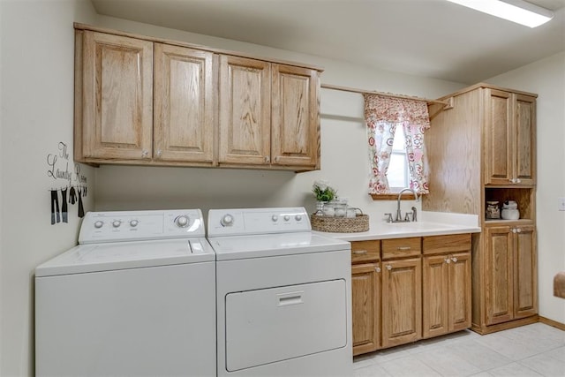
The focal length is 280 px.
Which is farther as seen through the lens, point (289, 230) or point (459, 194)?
point (459, 194)

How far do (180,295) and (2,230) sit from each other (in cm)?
67

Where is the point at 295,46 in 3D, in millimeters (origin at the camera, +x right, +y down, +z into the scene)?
(112, -1239, 2480)

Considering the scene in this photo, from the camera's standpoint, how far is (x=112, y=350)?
118cm

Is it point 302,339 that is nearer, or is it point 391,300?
point 302,339

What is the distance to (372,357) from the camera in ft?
7.02

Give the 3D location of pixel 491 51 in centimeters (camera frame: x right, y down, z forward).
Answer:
(189, -124, 257)

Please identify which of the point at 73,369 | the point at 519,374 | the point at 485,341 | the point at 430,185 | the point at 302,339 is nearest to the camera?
the point at 73,369

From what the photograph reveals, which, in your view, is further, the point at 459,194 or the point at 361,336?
the point at 459,194

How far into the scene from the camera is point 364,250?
2.06 meters

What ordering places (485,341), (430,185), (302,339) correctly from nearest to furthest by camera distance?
(302,339) → (485,341) → (430,185)

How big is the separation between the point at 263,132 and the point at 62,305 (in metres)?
1.43

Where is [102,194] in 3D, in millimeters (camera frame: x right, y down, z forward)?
(-1258, 43, 1993)

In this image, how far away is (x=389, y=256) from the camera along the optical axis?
2139 mm

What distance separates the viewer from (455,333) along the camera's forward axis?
2475 millimetres

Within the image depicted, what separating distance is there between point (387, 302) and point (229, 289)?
1342 millimetres

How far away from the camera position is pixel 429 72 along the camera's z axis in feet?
9.93

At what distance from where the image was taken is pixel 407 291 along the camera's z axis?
2.20 m

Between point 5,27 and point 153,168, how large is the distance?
124cm

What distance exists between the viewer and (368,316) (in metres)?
2.07

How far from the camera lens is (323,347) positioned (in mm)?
1525

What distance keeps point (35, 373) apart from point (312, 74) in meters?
2.23

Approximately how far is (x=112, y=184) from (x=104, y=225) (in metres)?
0.46
